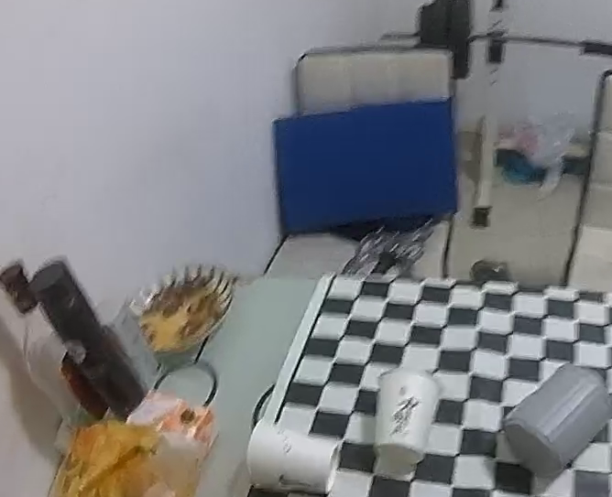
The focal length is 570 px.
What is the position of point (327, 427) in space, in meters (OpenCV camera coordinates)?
(0.023, 0.216, 0.661)

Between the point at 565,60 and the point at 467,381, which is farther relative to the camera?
the point at 565,60

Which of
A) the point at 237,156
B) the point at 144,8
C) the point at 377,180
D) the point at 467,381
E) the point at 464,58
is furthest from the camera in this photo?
the point at 464,58

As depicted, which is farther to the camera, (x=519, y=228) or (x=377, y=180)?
(x=519, y=228)

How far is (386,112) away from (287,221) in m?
0.372

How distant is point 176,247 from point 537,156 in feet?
5.751

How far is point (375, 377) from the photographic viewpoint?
706 mm

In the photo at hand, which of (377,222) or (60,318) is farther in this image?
(377,222)

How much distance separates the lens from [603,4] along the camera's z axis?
188.4cm

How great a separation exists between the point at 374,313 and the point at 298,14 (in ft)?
3.229

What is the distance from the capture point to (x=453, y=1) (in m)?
1.845

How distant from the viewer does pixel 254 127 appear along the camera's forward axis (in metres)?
1.292

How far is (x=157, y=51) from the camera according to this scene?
0.900 metres

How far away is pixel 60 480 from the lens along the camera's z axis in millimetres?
480

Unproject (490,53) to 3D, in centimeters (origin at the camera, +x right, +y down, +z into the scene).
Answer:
(63.7, -76.7, 197.8)

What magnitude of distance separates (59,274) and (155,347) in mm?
276

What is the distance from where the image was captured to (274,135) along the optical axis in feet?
4.610

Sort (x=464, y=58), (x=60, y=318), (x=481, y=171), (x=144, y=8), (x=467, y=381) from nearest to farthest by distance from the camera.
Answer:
(x=60, y=318) → (x=467, y=381) → (x=144, y=8) → (x=464, y=58) → (x=481, y=171)

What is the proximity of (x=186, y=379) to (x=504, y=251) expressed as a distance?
1.474 m

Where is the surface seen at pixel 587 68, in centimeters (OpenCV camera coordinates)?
(107.7, -80.5, 204.5)

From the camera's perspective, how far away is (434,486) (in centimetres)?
56.8

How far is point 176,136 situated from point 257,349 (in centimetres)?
43.5

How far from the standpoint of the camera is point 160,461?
503mm
